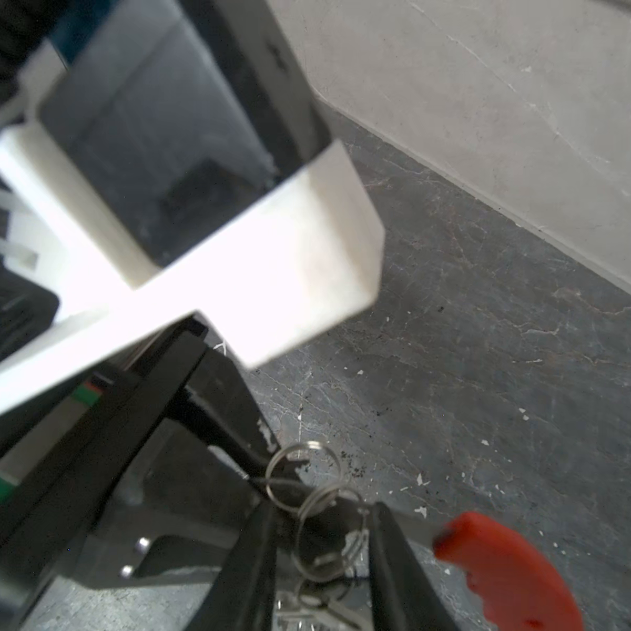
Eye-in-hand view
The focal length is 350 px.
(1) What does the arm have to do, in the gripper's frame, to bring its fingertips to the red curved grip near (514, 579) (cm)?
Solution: Travel 5.5 centimeters to the right, 2.4 centimeters down and 0.1 centimeters back.
